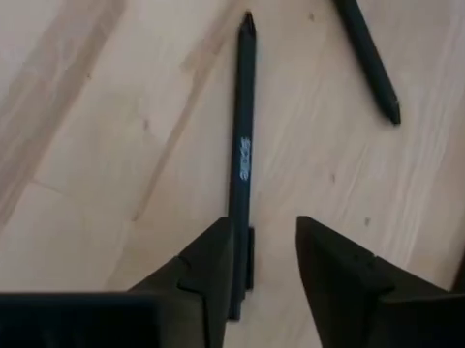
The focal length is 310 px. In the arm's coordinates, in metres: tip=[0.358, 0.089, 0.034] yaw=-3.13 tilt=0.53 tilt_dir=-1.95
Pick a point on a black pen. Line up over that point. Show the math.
Black pen: pixel (247, 37)
Spot straight below the gripper: (239, 225)
Offset right in the picture ≈ 0.003 m
Offset up in the picture ≈ 0.091 m
Picture right, in the arm's axes = (cos(yaw), sin(yaw)) = (cos(-3.13), sin(-3.13)) = (-1.000, -0.012)
Picture up, in the arm's axes = (-sin(yaw), cos(yaw)) = (0.012, -1.000)
Move = offset right × picture right + offset up × picture up = 0.003 × (-1.000, -0.012) + 0.091 × (0.012, -1.000) = (-0.002, -0.091) m
Goal = tip + move = (0.358, 0.089) + (-0.002, -0.091) = (0.356, -0.002) m
Length of the move = √((-0.002)² + (-0.091)²) = 0.091 m
Lined up to begin with (within 0.02 m)? 0.091 ≥ 0.02, so no
